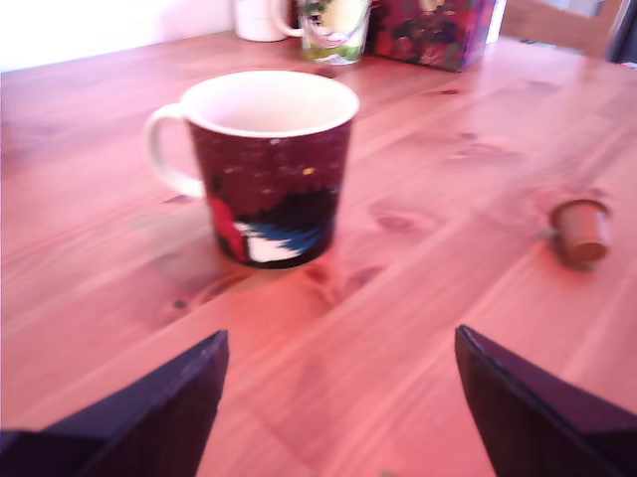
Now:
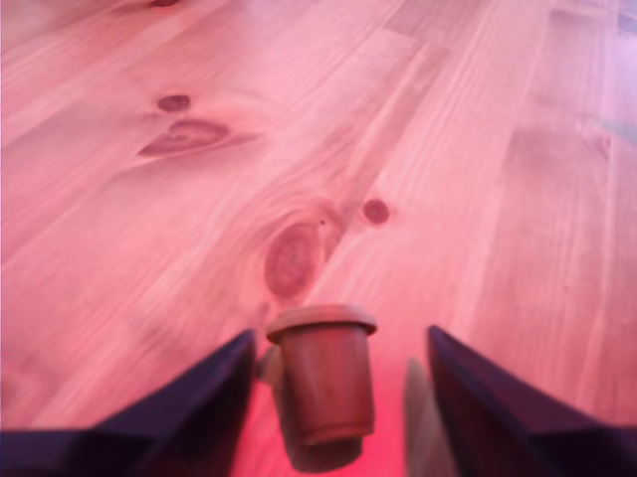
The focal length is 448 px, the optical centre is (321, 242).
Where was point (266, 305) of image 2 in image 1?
[537, 216]
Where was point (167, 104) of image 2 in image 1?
[465, 136]
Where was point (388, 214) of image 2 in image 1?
[605, 194]
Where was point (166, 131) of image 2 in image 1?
[467, 147]
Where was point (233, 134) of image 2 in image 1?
[504, 151]
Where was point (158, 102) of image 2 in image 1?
[460, 135]
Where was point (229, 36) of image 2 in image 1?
[492, 110]
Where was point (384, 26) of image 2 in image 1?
[594, 113]
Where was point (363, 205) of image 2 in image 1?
[589, 189]
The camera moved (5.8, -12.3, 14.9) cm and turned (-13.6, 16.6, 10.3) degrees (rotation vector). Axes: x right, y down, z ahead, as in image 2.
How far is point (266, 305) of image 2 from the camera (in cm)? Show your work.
In image 1: (537, 216)
Lens distortion: small
Without the rotation = (537, 216) rotated by (13.6, -16.6, -10.3) degrees = (383, 87)
Parallax in y = 87 - 305 = -218 px
Pixels from centre = 87 - 242 = -155 px
Depth = (focal length * move down - pixels from centre * move ahead) / parallax = (448 * (-12.3) - (-155) * 14.9) / (-218) = (-5510.4 - (-2309.5)) / (-218) = -3200.9 / (-218) = 14.7 cm
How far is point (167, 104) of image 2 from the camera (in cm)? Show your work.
In image 1: (465, 136)
Lens distortion: small
Without the rotation = (465, 136) rotated by (13.6, -16.6, -10.3) degrees = (306, 8)
Parallax in x = 306 - 167 = 139 px
Pixels from centre = 306 - 321 = -15 px
Depth = (focal length * move right - pixels from centre * move ahead) / parallax = (448 * 5.8 - (-15) * 14.9) / 139 = (2598.4 - (-223.5)) / 139 = 2821.9 / 139 = 20.3 cm
